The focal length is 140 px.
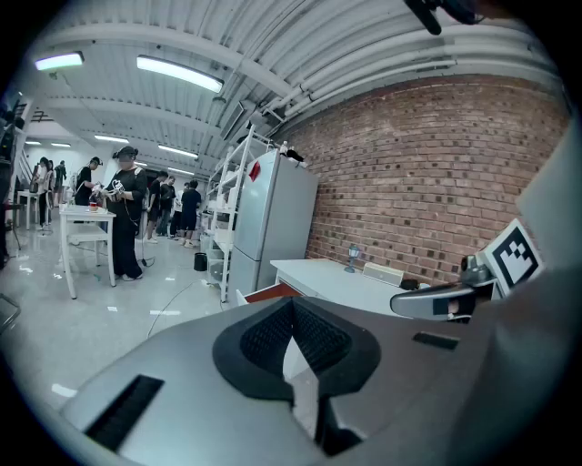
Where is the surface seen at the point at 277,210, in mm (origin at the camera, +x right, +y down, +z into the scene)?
(-89, -149, 1029)

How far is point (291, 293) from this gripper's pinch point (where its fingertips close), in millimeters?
733

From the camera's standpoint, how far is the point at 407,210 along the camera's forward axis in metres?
0.76

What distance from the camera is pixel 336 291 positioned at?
545 mm

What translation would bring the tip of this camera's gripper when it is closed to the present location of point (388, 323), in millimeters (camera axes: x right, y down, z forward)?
(48, -1, -51)

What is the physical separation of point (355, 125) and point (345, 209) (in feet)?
2.91

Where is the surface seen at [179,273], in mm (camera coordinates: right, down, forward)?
(-1639, 645, 1677)

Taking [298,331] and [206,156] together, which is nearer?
[298,331]

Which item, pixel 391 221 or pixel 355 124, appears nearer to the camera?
pixel 391 221

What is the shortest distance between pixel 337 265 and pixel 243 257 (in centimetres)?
77.6

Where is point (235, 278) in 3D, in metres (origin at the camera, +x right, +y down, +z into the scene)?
(-0.504, 0.458, 1.204)

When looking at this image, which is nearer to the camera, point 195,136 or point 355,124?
point 355,124

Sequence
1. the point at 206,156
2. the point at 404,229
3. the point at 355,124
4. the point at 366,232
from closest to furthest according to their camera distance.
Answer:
the point at 404,229, the point at 366,232, the point at 355,124, the point at 206,156

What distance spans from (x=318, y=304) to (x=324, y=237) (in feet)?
3.96

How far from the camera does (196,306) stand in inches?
45.89

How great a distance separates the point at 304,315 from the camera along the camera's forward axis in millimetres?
88

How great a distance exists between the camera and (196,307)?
1.15 metres

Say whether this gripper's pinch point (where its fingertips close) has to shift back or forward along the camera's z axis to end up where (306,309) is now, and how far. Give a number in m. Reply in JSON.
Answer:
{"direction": "back", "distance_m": 0.023}

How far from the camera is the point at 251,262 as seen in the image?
0.99 metres

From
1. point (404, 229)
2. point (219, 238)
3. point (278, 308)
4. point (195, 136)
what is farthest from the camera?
point (195, 136)

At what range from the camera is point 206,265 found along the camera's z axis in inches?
79.82

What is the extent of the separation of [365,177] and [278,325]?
123.4 centimetres

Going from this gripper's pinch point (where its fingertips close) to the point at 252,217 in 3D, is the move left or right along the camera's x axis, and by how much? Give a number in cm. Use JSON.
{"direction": "left", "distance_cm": 30.3}

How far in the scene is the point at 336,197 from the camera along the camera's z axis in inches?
47.48

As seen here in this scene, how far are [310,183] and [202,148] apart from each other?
415.8cm

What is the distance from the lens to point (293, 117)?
1822mm

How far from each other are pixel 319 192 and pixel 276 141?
1547mm
